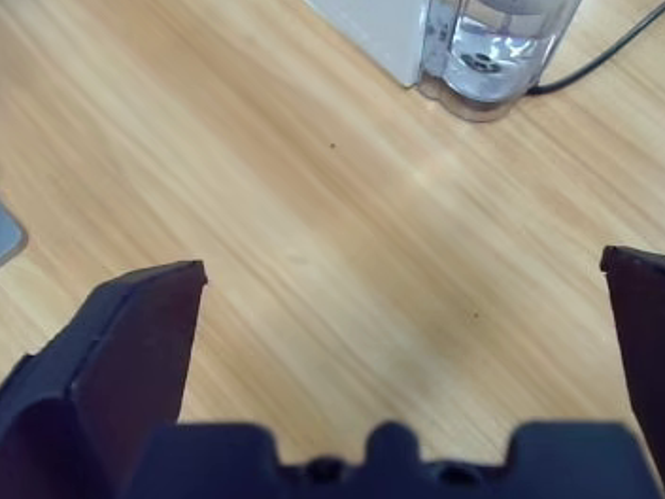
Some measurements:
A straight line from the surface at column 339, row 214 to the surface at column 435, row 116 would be 4.3 inches long.
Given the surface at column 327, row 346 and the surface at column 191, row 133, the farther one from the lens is the surface at column 191, row 133.
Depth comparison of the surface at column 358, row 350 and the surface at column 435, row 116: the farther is the surface at column 435, row 116.
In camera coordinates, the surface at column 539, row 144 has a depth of 16.3 inches.
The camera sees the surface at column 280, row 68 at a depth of 17.4 inches.
